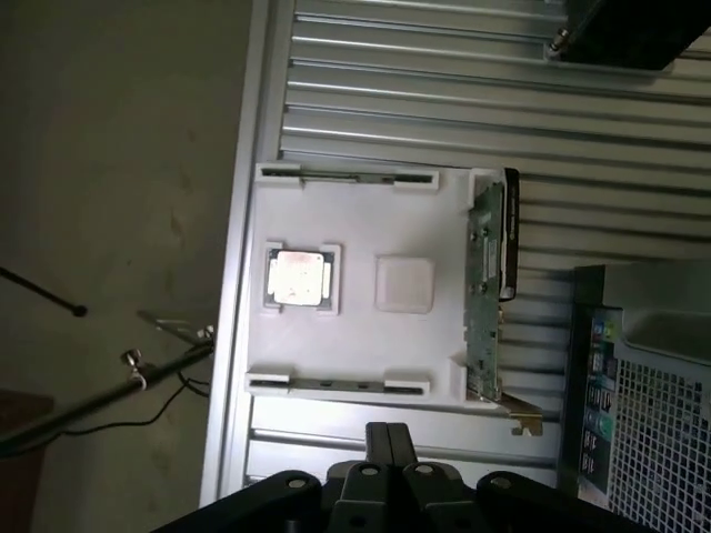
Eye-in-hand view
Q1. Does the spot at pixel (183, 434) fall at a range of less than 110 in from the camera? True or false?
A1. True.

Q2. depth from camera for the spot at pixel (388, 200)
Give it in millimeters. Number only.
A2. 365

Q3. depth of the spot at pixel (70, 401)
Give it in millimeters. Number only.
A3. 1270

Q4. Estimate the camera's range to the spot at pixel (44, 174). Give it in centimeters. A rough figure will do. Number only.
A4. 129

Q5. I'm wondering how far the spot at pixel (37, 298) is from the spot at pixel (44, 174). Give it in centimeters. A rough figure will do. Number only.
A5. 37

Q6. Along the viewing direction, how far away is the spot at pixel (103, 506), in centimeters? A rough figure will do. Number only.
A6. 126

